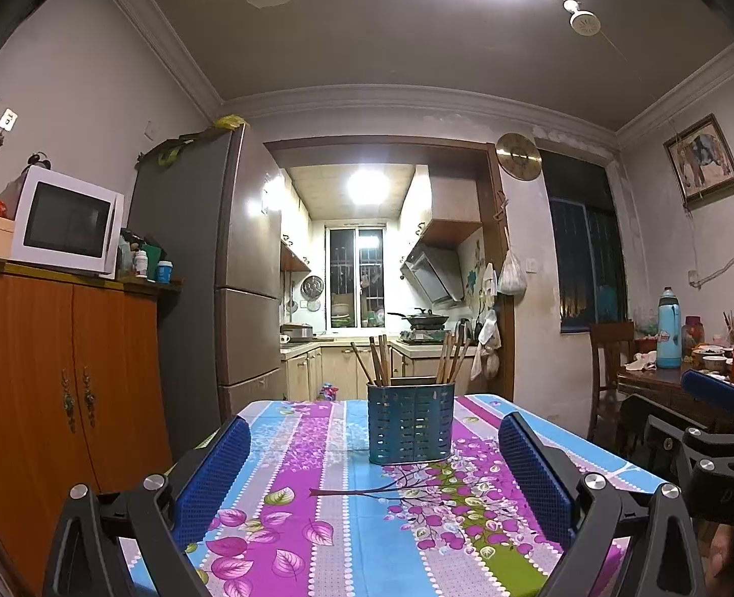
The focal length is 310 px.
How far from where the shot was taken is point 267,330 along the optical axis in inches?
53.74

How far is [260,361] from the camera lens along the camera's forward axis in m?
1.26

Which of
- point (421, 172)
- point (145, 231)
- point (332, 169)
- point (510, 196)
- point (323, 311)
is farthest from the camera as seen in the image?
point (323, 311)

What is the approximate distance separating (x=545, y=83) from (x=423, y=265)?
1965 millimetres

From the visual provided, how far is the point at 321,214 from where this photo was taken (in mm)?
3765

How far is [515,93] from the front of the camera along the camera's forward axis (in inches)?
65.85

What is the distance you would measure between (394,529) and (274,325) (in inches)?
50.09

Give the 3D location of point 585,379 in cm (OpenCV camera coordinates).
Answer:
(146.1, 50.7, 165.5)

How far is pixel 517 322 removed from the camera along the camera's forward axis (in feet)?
5.48

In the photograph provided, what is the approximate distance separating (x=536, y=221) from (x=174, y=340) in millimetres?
2053

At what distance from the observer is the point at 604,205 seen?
1.89 metres

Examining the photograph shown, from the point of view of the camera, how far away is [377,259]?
4077 millimetres

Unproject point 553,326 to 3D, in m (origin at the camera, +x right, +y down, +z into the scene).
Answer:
(1.155, 0.150, 1.676)

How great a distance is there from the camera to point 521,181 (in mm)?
1764

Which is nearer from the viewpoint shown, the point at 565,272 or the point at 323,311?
the point at 565,272

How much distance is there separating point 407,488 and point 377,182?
9.584 ft

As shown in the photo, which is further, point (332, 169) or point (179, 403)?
point (332, 169)

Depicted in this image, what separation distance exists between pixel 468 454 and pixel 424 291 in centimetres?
307.5

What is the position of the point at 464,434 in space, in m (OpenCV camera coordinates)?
(0.207, 0.284, 0.588)

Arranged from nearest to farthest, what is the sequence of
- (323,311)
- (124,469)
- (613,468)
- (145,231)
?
(613,468) < (124,469) < (145,231) < (323,311)

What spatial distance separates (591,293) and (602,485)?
2320 millimetres

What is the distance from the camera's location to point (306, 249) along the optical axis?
3.56 metres

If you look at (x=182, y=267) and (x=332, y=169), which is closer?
(x=182, y=267)
